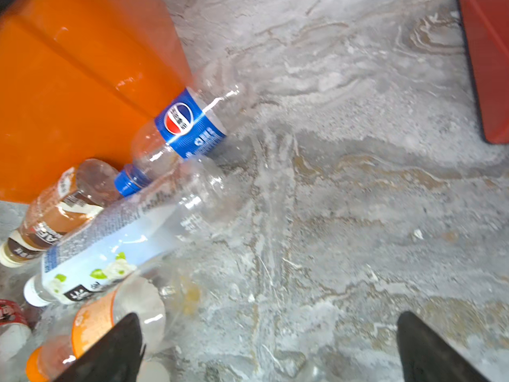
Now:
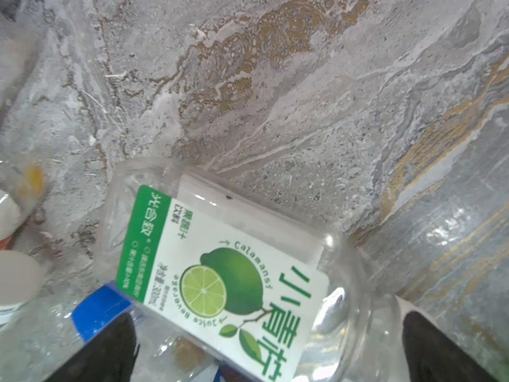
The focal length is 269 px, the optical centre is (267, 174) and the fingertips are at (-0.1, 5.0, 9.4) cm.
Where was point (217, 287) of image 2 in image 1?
out of view
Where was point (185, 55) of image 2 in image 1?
[356, 285]
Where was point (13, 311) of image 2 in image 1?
out of view
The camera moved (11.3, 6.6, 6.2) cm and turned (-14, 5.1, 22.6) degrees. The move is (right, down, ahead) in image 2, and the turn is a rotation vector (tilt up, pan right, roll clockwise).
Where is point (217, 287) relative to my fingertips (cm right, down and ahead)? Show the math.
In image 1: out of view, so can't triangulate
Depth by eye ≈ 11.4 cm
Right of the camera ≈ -2.1 cm
Down from the camera ≈ 4.5 cm
From the fingertips = (right, down, depth) - fingertips = (-2.1, 4.5, 11.4) - (-0.1, 5.0, 9.4) = (-2.0, -0.5, 2.0) cm
Between the fingers? no
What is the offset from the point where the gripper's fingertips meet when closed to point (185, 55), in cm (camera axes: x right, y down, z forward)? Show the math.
In image 1: (356, 285)
Lens distortion: small
Without the rotation = (356, 285) rotated by (14, -5.1, -22.6) degrees = (347, 179)
Disparity in x = 347 - 185 = 162 px
Pixels from centre = 347 - 267 = 80 px
Depth = (focal length × move right - pixels from centre × move ahead) / disparity = (269 × 11.3 - 80 × 6.2) / 162 = (3039.7 - 496) / 162 = 2543.7 / 162 = 15.7 cm
Right of the camera ≈ -4.7 cm
Down from the camera ≈ -6.5 cm
From the fingertips = (right, down, depth) - fingertips = (-4.7, -6.5, 15.7) - (-0.1, 5.0, 9.4) = (-4.6, -11.5, 6.3) cm
Between the fingers? no
